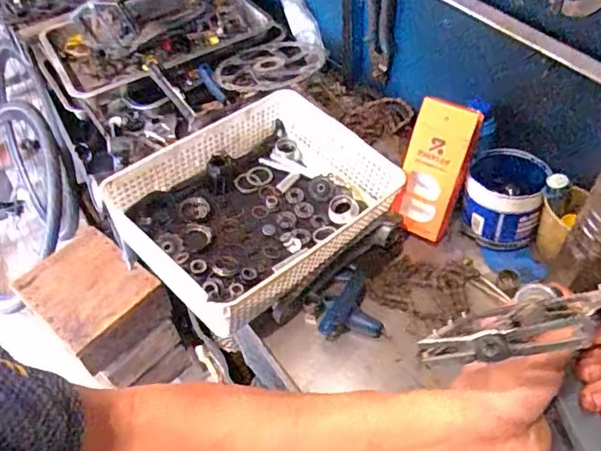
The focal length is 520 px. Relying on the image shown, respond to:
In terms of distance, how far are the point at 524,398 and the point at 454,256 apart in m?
0.38

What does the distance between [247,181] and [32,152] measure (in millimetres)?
1307

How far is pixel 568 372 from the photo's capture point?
0.34m

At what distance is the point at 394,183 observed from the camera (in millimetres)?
722

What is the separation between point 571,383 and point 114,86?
83.9cm

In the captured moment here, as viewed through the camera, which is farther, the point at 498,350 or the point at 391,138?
the point at 391,138

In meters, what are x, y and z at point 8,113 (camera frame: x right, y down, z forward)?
(-0.915, -0.351, 1.632)

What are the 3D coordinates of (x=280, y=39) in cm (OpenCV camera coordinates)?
(-3.7, -35.4, 99.2)

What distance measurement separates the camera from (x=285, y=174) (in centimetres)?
77.7

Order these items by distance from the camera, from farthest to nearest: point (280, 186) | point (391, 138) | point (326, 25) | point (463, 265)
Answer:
1. point (326, 25)
2. point (391, 138)
3. point (280, 186)
4. point (463, 265)

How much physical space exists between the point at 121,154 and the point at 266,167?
0.22 metres

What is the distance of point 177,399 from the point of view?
36.2cm

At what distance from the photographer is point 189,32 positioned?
3.408ft

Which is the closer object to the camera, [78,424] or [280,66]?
[78,424]

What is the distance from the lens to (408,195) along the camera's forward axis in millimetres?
721

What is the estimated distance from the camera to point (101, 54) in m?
1.01

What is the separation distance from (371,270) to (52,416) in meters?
0.47

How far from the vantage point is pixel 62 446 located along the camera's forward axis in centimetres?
30.3

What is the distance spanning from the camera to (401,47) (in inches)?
31.58

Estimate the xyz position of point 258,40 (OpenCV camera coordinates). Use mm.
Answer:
(-79, -344, 969)

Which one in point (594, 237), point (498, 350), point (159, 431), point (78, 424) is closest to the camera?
point (498, 350)

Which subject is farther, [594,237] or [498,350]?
[594,237]

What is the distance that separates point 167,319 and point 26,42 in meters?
0.71
